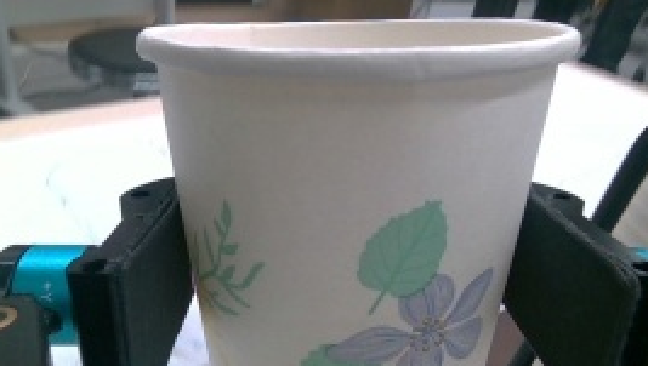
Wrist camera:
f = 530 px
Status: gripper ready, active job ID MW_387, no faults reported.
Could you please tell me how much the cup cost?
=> Sorry, the photo can't show that.
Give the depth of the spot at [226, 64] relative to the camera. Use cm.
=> 6.4 cm
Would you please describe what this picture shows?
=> A pale cup decorated with leaves and a flower sits between two black gripper jaws, with a blurred light surface and dark objects behind it.
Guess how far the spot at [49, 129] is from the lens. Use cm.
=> 33.1 cm
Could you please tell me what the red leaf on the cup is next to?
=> The leaf is actually green, and it is next to a purple flower.
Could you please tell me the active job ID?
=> It is MW_387.
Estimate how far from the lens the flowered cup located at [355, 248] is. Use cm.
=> 7.1 cm
